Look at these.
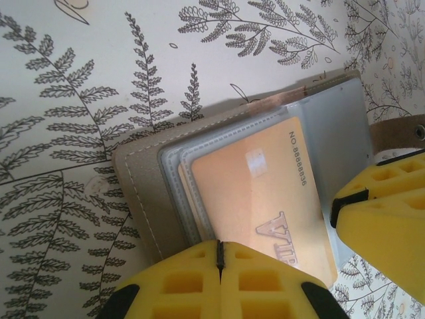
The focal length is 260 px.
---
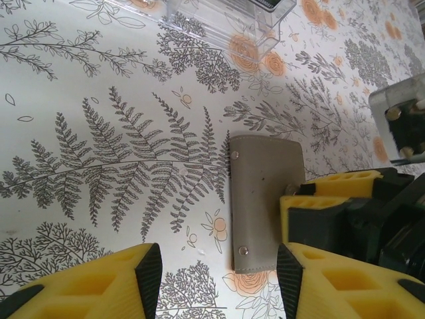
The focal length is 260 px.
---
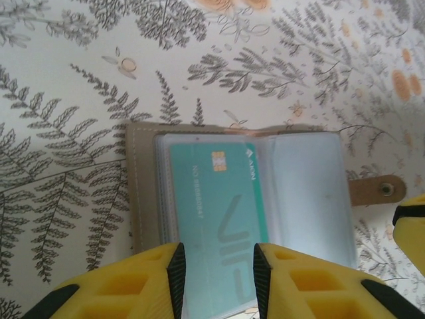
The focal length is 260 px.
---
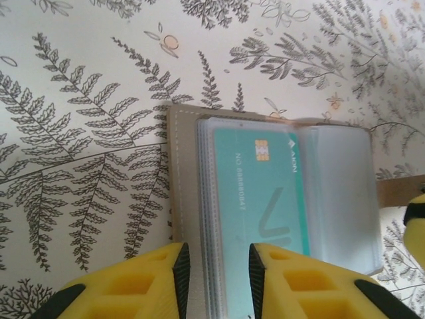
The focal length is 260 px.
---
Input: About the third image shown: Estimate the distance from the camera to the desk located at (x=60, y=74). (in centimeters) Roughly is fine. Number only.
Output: 12
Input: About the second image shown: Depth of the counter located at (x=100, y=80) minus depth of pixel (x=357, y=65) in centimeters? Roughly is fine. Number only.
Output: -22
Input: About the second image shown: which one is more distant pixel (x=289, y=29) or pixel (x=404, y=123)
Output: pixel (x=289, y=29)
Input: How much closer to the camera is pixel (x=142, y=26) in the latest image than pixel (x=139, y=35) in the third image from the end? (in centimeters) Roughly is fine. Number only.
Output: 7
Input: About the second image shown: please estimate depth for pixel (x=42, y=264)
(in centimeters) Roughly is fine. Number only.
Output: 13
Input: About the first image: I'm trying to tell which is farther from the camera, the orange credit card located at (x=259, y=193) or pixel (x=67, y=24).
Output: orange credit card located at (x=259, y=193)
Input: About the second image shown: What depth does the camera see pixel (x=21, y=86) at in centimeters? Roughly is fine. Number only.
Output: 14
